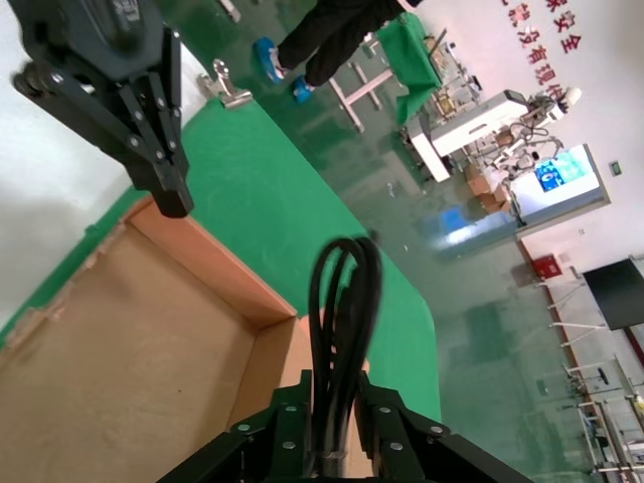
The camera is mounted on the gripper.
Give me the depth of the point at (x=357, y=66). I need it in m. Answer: Estimated at 3.917 meters.
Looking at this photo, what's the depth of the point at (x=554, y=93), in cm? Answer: The depth is 477.6 centimeters.
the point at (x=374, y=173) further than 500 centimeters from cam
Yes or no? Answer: No
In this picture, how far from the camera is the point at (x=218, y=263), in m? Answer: 0.363 meters, roughly.
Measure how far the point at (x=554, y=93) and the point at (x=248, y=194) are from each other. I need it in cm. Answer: Approximately 547.3 centimeters.
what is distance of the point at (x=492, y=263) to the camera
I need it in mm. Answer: Estimated at 4914 millimeters.
